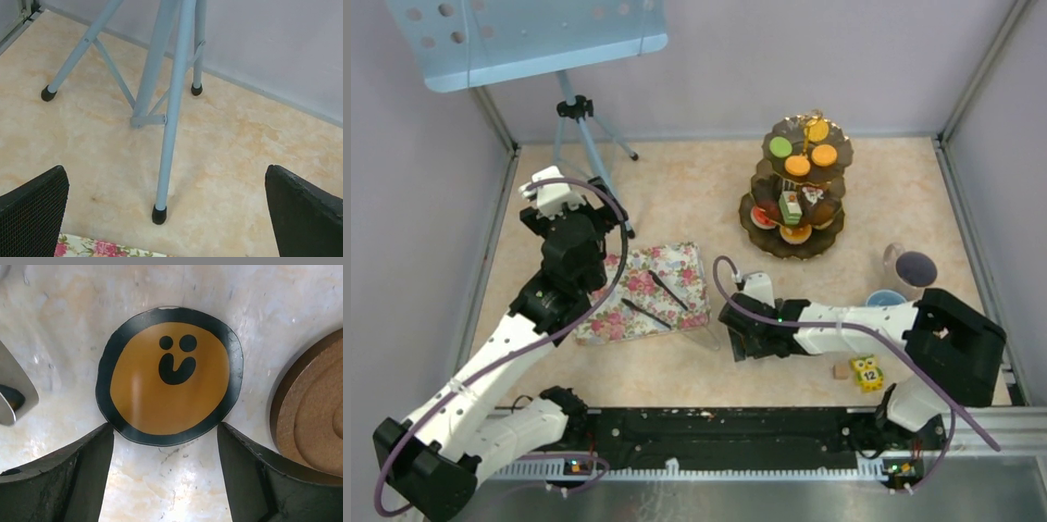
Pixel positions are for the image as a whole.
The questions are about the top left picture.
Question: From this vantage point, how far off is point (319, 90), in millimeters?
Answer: It's roughly 637 millimeters from the lens.

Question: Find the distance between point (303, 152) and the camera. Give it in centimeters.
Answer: I'd say 58.2 centimeters.

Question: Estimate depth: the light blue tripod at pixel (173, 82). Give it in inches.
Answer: 13.2 inches from the camera.

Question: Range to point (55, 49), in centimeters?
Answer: Approximately 58.4 centimeters.

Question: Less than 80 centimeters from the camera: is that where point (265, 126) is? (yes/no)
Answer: yes

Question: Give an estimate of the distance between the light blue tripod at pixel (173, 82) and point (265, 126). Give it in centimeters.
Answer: About 31.1 centimeters.

